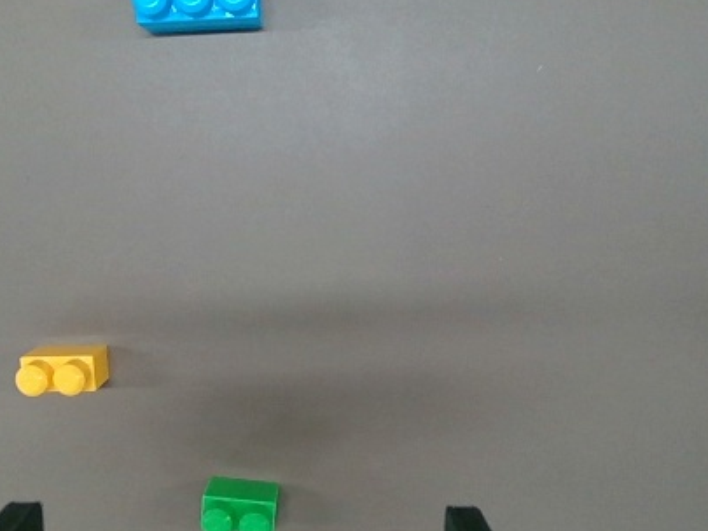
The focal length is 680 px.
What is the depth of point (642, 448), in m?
0.587
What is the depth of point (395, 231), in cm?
56.9
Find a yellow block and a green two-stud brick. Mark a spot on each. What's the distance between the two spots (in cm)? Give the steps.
Yellow block: pixel (62, 369), depth ≈ 54.7 cm
Green two-stud brick: pixel (242, 509), depth ≈ 56.8 cm
Gap across the image ≈ 18.8 cm
Depth gap = 56.8 - 54.7 = 2.1 cm
Total distance = √(gap across the image² + depth gap²) = √(18.8² + 2.1²) = 18.9 cm
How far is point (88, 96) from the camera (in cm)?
56.3
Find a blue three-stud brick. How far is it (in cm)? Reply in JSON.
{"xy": [194, 0], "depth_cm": 49.7}
